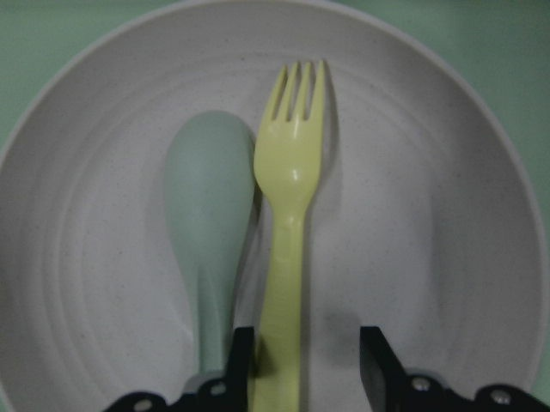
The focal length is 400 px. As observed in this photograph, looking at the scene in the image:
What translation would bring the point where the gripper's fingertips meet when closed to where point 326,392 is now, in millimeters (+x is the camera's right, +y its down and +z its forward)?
(8, 18, 1)

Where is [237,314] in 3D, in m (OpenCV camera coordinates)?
(-0.016, 0.044, 0.164)

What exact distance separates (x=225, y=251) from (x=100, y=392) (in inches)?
3.13

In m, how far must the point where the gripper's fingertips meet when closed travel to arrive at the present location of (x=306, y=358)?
0.004

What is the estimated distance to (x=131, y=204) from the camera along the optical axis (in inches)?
6.42

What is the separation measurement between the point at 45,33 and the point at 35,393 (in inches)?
5.85

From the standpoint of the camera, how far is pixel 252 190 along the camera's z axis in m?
0.151

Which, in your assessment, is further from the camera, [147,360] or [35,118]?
[147,360]

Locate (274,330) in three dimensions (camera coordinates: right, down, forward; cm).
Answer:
(-0.1, 4.7, 15.2)

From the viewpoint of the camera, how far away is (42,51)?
17.3 cm

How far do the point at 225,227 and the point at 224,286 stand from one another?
0.023 meters

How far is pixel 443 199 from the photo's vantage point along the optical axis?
149 mm

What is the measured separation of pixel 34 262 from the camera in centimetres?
15.6

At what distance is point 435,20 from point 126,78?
123 millimetres

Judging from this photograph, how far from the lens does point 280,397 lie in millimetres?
151

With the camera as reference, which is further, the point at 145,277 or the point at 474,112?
the point at 145,277

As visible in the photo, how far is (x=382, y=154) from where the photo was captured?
6.12 inches

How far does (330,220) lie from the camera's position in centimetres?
15.9

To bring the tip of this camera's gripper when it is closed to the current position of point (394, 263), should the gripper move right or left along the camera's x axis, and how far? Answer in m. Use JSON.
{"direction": "right", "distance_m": 0.034}

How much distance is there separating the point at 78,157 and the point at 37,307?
0.061 meters

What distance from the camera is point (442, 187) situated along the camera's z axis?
5.86 inches

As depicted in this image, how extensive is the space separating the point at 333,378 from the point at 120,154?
12.5 cm

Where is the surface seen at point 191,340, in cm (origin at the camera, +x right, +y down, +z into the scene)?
(-3.5, 5.5, 16.5)
